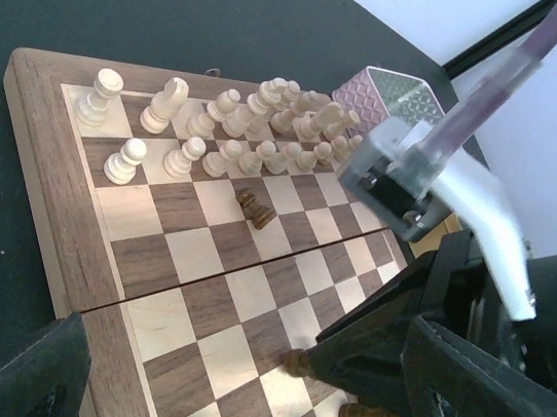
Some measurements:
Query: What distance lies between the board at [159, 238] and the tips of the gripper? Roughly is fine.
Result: 128mm
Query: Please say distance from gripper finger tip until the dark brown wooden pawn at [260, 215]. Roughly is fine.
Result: 169mm
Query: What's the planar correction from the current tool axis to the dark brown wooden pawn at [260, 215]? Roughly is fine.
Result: right: 7mm; down: 49mm
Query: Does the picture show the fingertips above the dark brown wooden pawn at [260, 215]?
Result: no
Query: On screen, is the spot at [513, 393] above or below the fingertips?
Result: below
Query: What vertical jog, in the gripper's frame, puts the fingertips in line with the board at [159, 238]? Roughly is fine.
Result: down: 38mm
